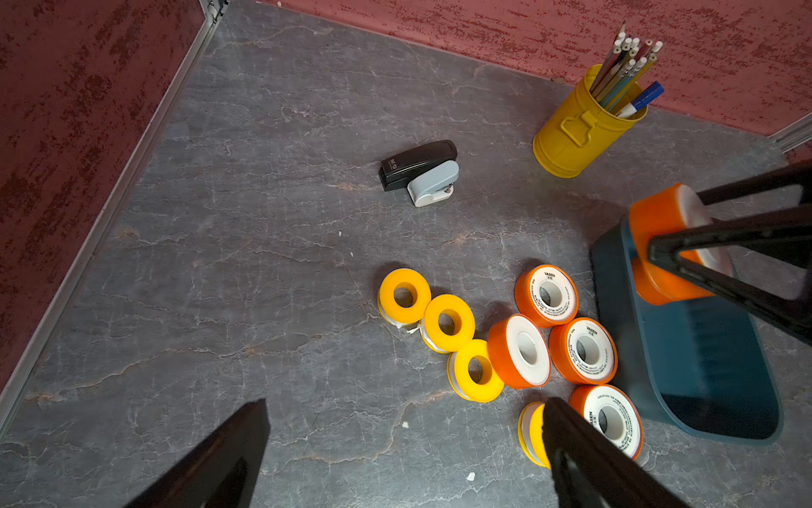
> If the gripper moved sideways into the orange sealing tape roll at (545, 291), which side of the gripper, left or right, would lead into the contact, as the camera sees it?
right
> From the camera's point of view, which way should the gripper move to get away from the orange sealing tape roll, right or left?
left
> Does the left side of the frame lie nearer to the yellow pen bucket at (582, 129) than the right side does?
no
